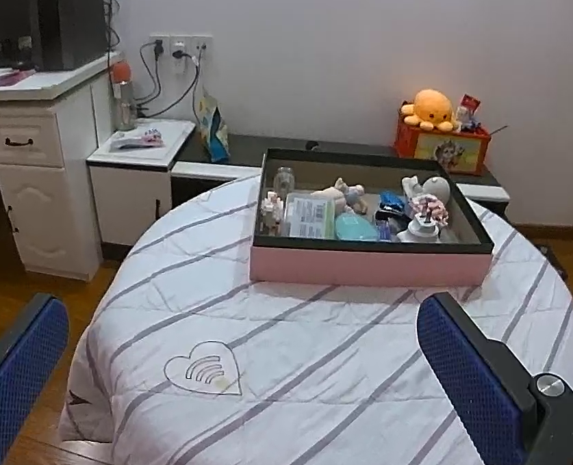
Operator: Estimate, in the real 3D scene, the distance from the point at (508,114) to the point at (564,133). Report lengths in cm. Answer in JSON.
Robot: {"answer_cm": 33.4}
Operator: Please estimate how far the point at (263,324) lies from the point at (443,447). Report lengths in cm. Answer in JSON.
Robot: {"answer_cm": 20.7}
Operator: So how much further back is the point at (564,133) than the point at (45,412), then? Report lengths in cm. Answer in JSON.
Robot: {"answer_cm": 61.3}
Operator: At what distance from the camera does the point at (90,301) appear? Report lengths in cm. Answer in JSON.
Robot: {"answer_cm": 133.0}
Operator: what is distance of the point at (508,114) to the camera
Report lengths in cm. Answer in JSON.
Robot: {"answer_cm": 152.8}
